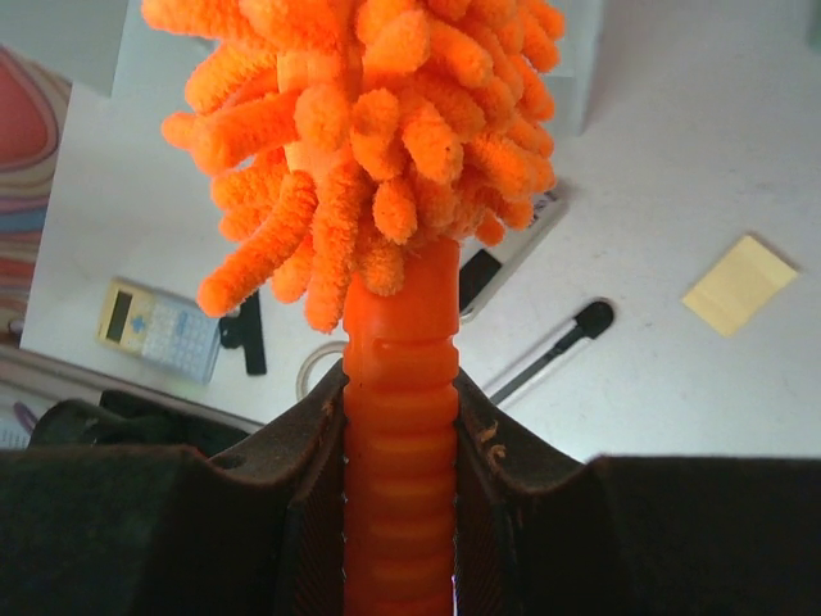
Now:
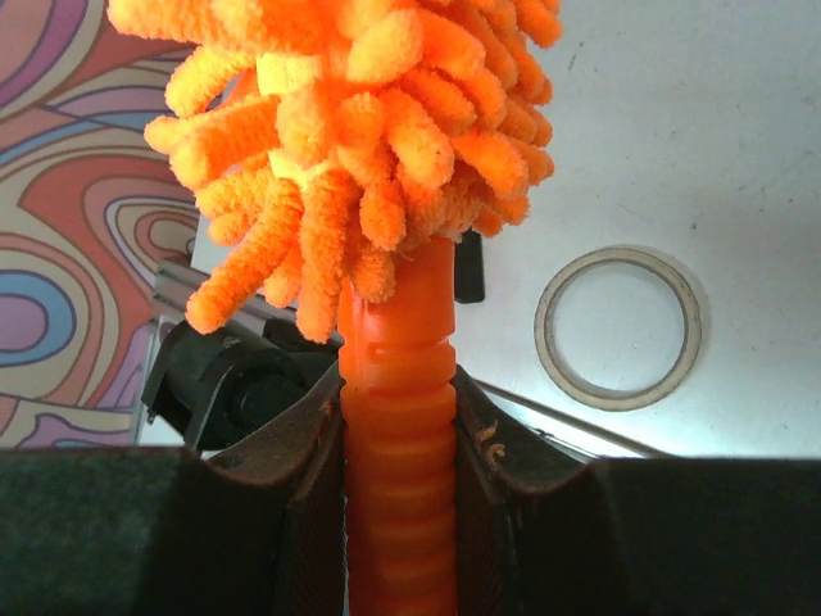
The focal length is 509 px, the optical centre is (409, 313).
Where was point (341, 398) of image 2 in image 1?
on the gripper
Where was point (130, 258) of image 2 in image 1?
out of view
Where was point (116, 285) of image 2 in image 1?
out of view
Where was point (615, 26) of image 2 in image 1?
hidden
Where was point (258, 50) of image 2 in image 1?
moved
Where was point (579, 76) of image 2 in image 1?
hidden
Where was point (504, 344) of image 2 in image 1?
[280, 401]
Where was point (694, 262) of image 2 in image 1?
hidden
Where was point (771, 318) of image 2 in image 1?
hidden
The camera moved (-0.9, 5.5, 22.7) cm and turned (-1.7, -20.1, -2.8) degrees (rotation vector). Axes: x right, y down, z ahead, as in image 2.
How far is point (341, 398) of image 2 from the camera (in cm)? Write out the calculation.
Match in image 1: it moves with the camera, so can't triangulate
Estimated depth ≈ 10.8 cm
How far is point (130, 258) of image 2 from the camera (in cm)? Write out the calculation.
Match in image 1: out of view, so can't triangulate
Estimated depth ≈ 56.6 cm
